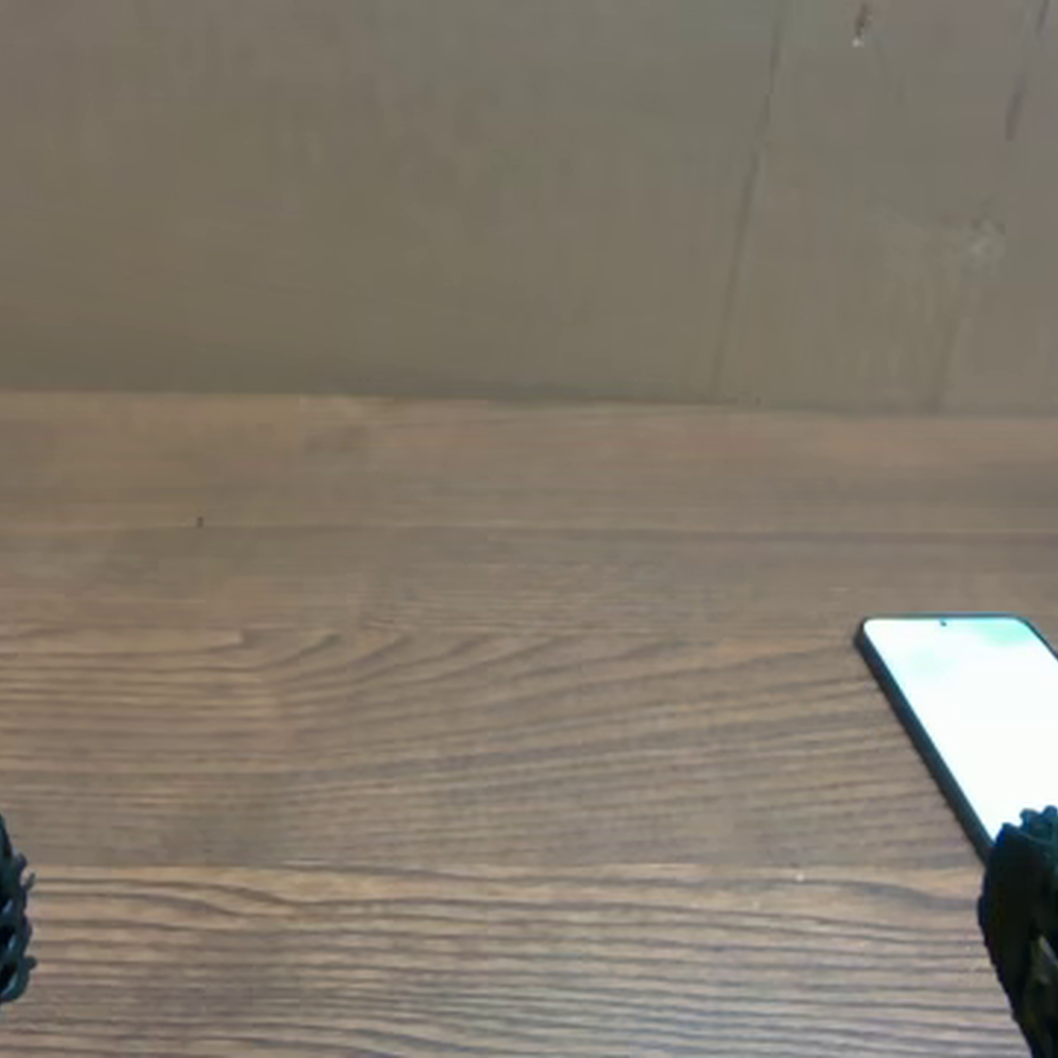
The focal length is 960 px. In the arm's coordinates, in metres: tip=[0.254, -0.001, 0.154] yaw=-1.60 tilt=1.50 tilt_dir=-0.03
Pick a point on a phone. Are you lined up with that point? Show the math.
Phone: pixel (1021, 739)
Spot straight below the gripper: below the image
Offset right in the image ≈ 0.198 m
Offset up in the image ≈ 0.195 m
Image right, in the arm's axes = (cos(yaw), sin(yaw)) = (cos(-1.60), sin(-1.60)) = (-0.029, -1.000)
Image up, in the arm's axes = (-sin(yaw), cos(yaw)) = (1.000, -0.029)
Move = offset right · image right + offset up · image up = 0.198 · (-0.029, -1.000) + 0.195 · (1.000, -0.029) = (0.189, -0.204) m
Target = tip + move = (0.254, -0.001) + (0.189, -0.204) = (0.443, -0.205) m
Length of the move = √(0.189² + (-0.204)²) = 0.278 m
Lined up (within 0.02 m)? 0.278 ≥ 0.02, so no
